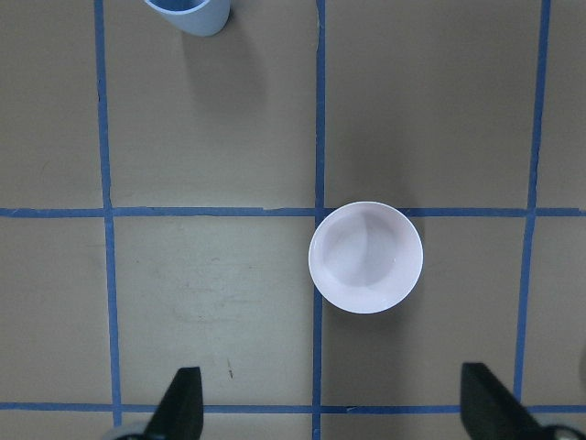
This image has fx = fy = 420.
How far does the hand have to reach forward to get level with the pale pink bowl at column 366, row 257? 0.330 m.
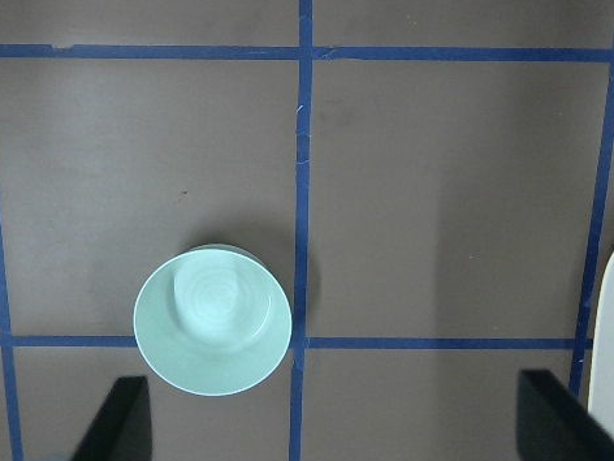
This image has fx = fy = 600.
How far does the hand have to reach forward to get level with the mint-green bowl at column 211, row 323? 0.331 m.
